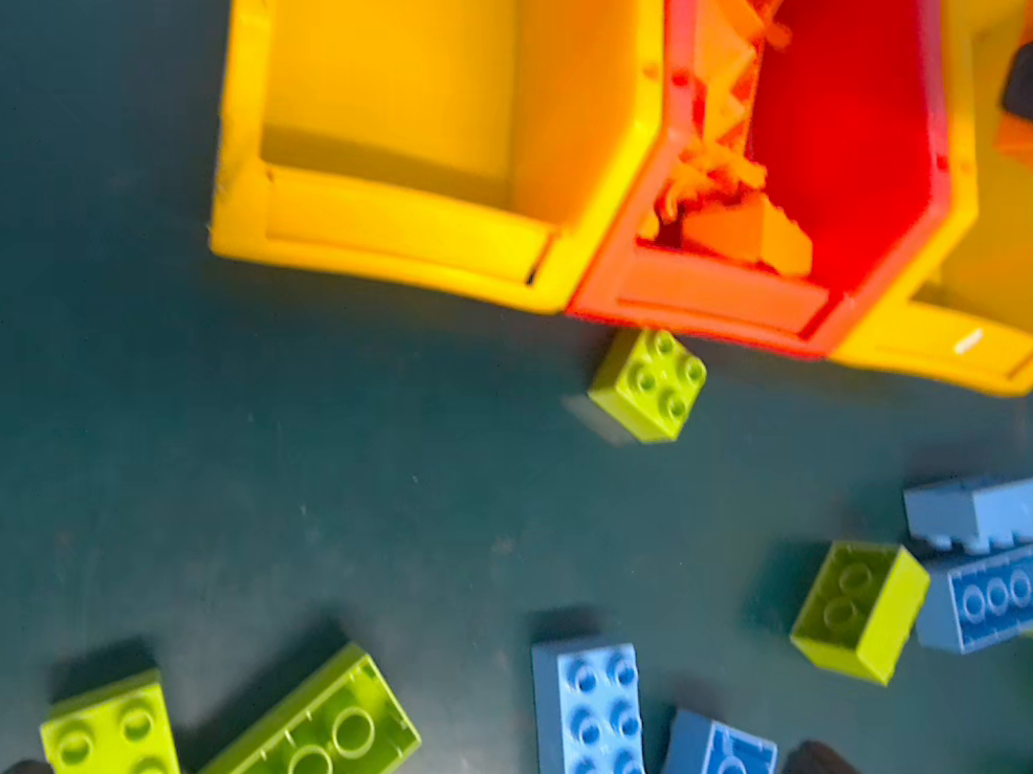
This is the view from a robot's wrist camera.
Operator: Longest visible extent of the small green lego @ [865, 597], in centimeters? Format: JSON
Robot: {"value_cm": 5.3}
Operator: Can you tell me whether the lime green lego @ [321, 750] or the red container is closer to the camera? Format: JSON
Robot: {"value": "lime green lego"}
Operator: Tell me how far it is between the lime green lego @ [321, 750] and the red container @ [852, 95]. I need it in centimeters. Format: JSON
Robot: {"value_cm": 28.1}
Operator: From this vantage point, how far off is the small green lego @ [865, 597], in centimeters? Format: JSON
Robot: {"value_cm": 28.5}
